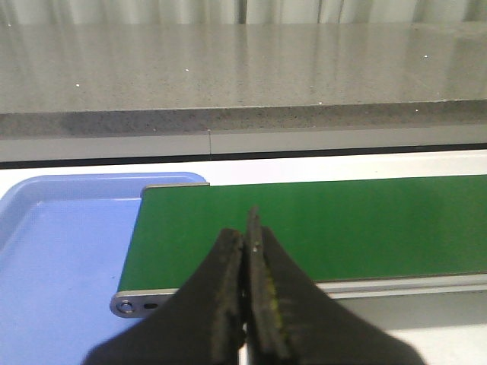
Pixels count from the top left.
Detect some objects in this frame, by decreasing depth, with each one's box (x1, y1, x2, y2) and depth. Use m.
1. blue tray: [0, 173, 205, 365], 0.453 m
2. green drawer: [119, 176, 487, 291], 0.378 m

